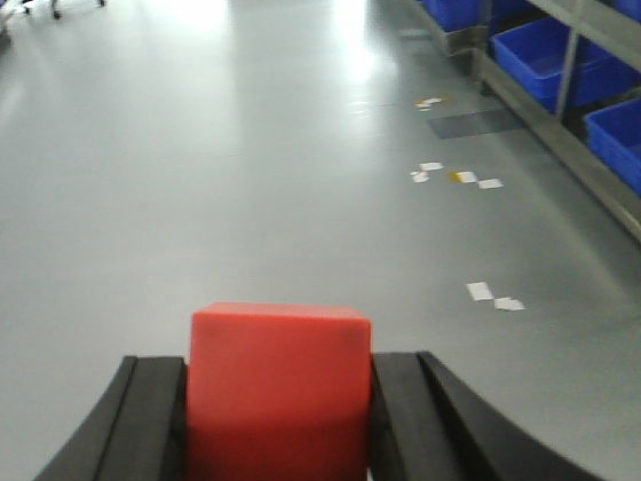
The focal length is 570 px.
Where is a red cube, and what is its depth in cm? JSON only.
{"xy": [281, 371], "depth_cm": 10.9}
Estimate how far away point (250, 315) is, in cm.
10.9
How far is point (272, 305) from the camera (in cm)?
11.5
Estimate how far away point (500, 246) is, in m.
1.68
